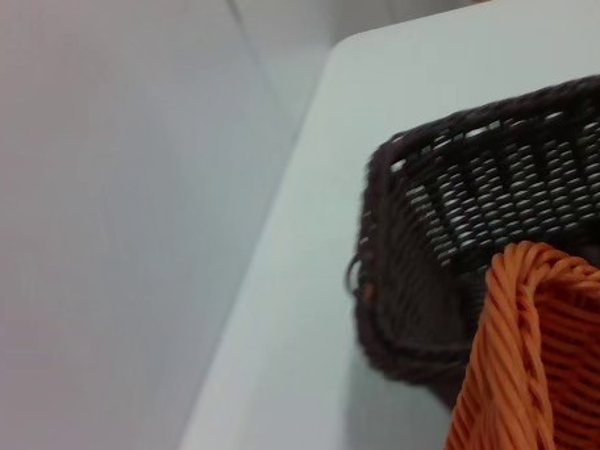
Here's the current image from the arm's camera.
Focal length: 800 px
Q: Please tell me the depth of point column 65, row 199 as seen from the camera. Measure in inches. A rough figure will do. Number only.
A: 19
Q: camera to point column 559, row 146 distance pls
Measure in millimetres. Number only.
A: 533
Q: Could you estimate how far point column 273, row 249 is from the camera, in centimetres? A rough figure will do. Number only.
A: 67
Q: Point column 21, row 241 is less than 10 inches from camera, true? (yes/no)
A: No
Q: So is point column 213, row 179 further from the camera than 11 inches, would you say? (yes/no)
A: Yes
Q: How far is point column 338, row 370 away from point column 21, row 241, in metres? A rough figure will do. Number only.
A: 0.22
